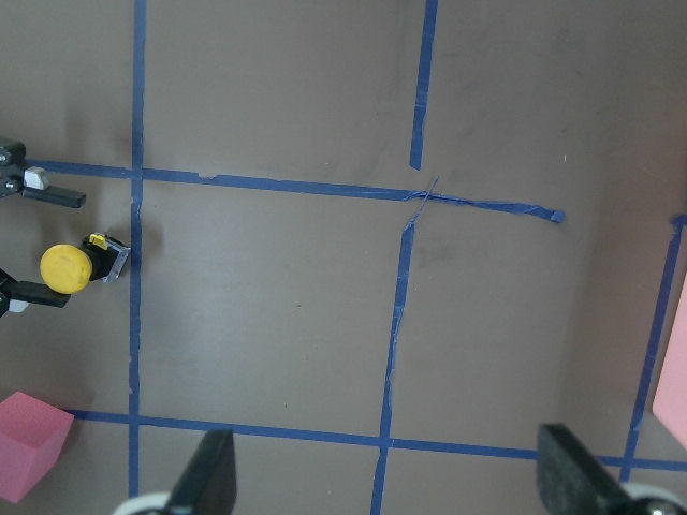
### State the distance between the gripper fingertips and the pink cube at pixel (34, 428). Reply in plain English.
From the fingertips, the distance to the pink cube at pixel (34, 428) comes to 41.9cm.

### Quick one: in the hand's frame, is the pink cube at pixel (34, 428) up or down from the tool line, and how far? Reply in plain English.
In the gripper's own frame, the vertical correction needed to align with the pink cube at pixel (34, 428) is 12.4cm down.

